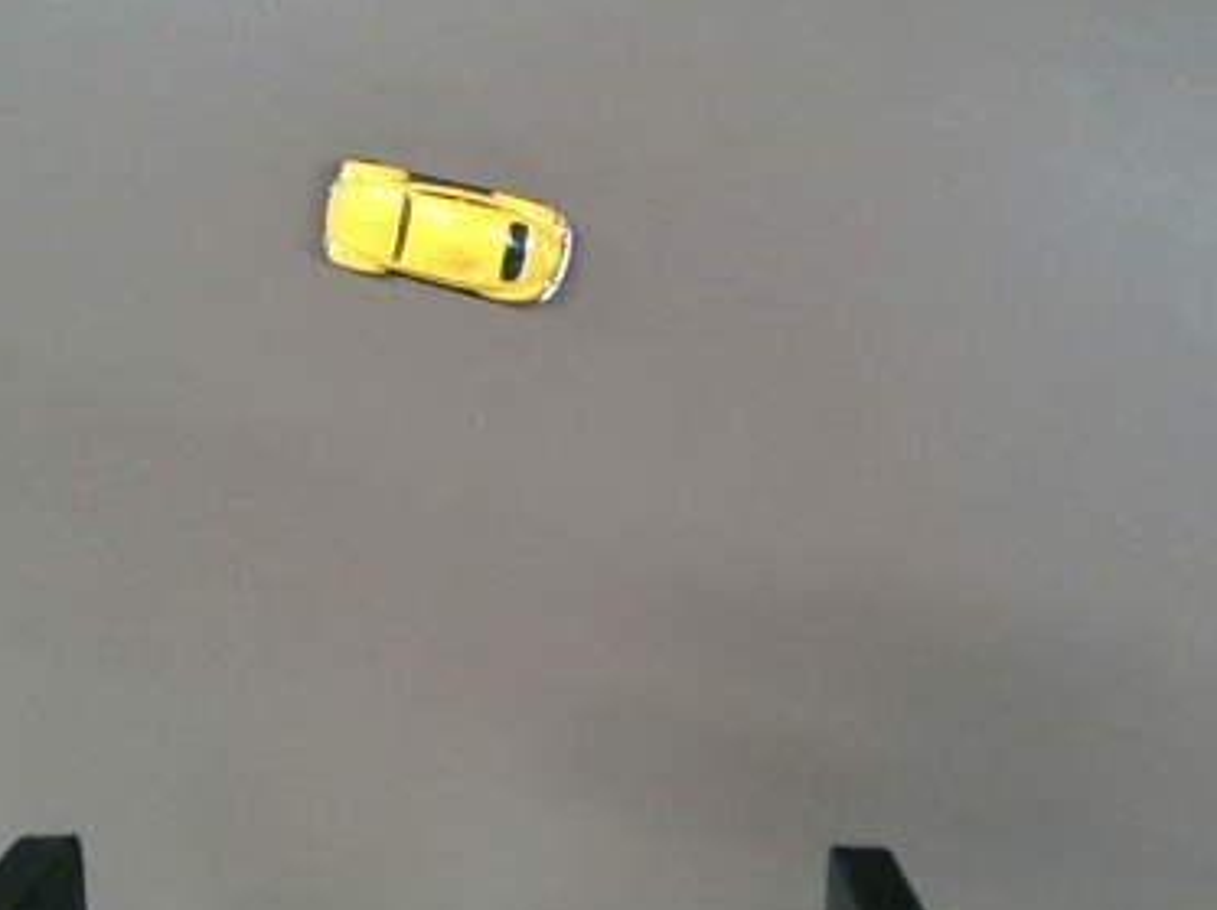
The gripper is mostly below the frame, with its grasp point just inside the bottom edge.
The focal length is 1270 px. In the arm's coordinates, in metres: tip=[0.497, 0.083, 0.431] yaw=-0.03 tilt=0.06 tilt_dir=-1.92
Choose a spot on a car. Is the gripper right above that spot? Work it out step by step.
Car: at (481, 242)
Going straight down, the gripper lands at: (534, 382)
Error right in the image ≈ -0.021 m
Error up in the image ≈ 0.065 m
Image right, in the arm's axes = (cos(yaw), sin(yaw)) = (cos(-0.03), sin(-0.03)) = (1.000, -0.030)
Image up, in the arm's axes = (-sin(yaw), cos(yaw)) = (0.030, 1.000)
Move = error right × image right + error up × image up = -0.021 × (1.000, -0.030) + 0.065 × (0.030, 1.000) = (-0.019, 0.066) m
Target = tip + move = (0.497, 0.083) + (-0.019, 0.066) = (0.478, 0.149) m
Length of the move = √((-0.019)² + 0.066²) = 0.069 m
Lined up (within 0.02 m)? 0.069 ≥ 0.02, so no
